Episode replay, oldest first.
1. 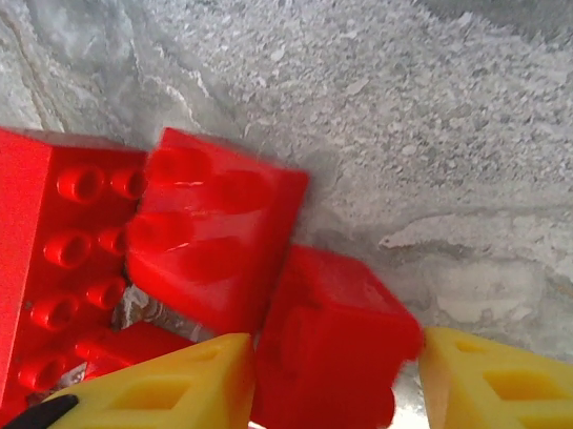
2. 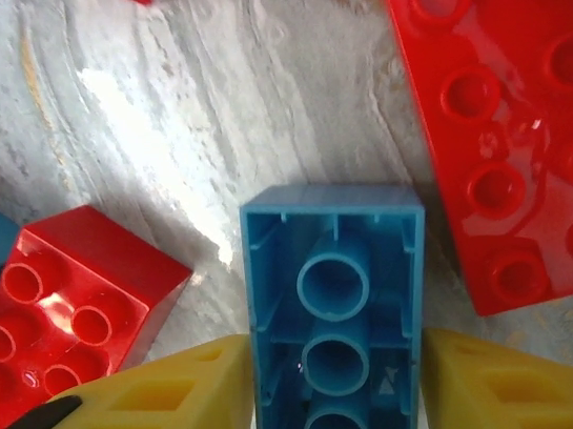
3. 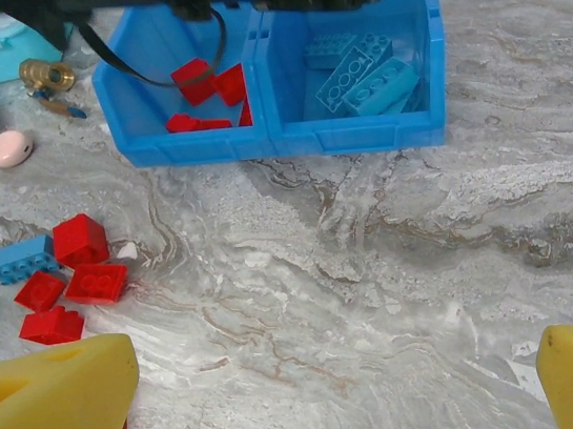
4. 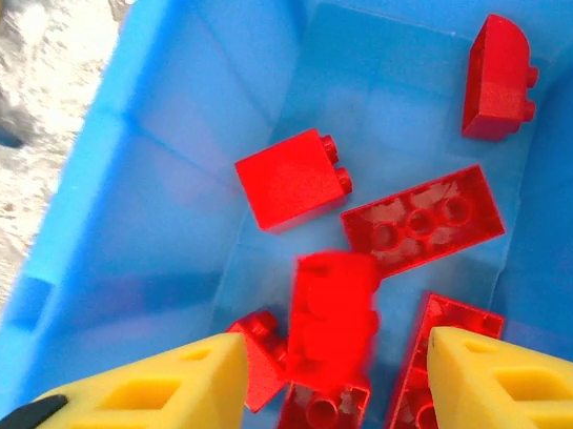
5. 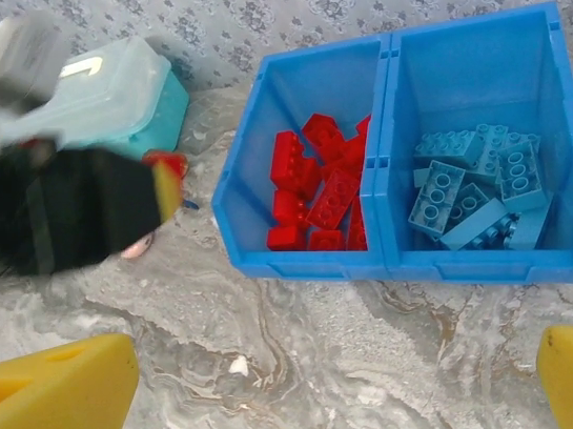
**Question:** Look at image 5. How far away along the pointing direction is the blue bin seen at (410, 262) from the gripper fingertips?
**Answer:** 21.2 centimeters

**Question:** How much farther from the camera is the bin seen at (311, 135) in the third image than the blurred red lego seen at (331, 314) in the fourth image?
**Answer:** 21.3 centimeters

